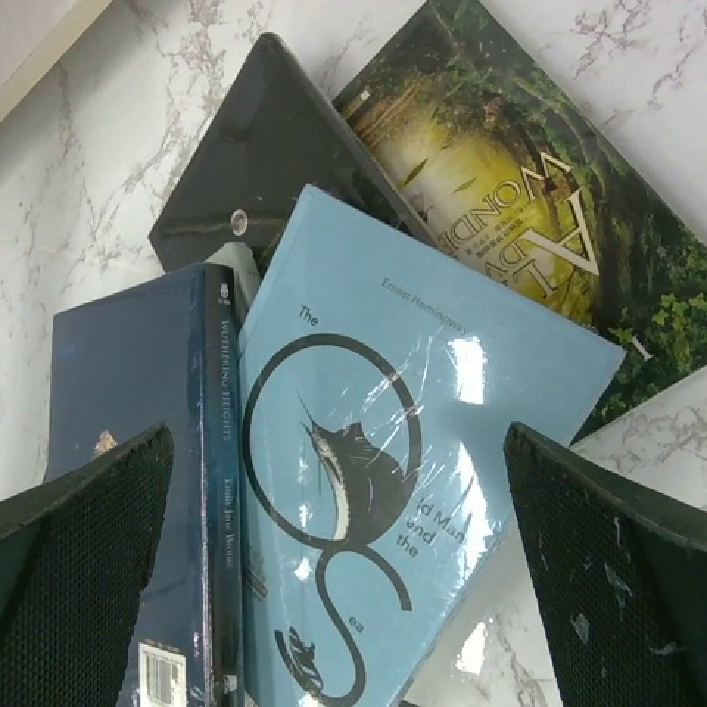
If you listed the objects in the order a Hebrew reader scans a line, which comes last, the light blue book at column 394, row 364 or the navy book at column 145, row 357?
the navy book
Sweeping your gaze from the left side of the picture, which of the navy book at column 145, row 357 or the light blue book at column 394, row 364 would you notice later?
the light blue book
